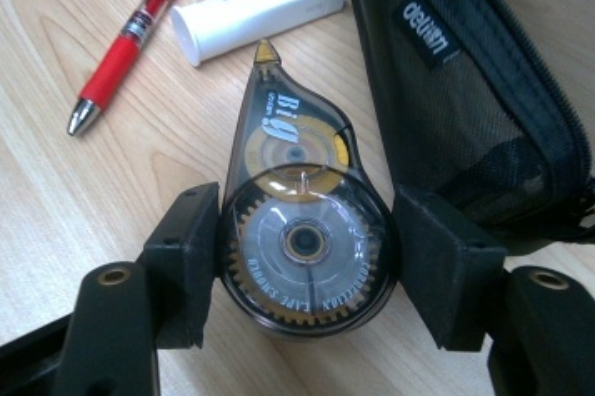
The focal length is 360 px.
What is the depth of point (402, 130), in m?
0.122
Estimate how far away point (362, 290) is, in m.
0.087
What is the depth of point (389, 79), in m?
0.122
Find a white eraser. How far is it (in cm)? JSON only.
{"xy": [219, 24], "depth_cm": 16.3}
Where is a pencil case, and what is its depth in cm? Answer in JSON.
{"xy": [484, 135], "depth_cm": 9.4}
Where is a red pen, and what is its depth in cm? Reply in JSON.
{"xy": [102, 85], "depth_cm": 16.0}
